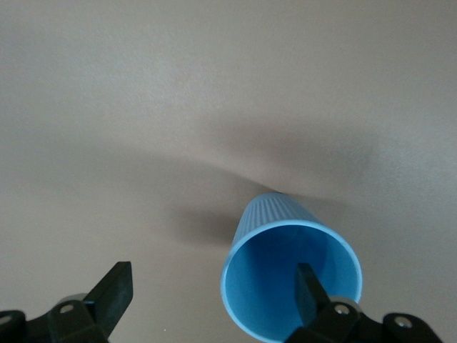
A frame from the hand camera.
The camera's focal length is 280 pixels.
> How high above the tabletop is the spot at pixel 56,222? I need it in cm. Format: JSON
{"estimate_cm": 0.0}
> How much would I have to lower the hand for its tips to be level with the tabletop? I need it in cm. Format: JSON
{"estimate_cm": 10.1}
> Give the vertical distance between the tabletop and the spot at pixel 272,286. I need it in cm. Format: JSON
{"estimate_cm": 5.9}
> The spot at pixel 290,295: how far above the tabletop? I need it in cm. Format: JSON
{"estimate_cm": 6.9}
